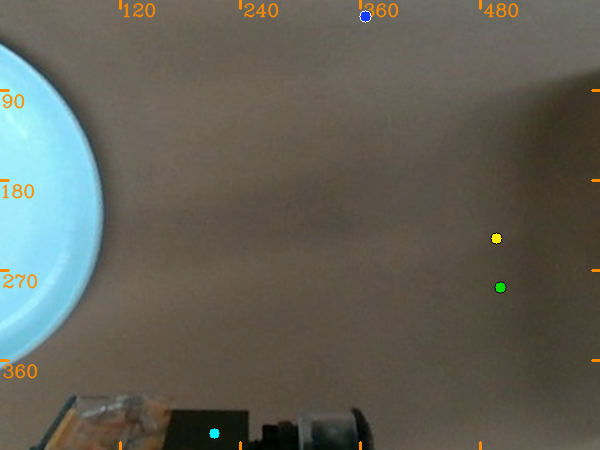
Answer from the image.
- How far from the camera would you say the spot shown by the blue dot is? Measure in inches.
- Looks like 15.0 in.
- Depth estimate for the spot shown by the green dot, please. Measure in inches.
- Around 17.5 in.
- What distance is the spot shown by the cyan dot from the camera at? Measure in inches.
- About 5.4 in.
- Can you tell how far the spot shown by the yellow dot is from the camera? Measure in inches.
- The depth is 17.2 in.
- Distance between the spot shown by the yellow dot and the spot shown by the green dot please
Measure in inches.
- ~1.3 in
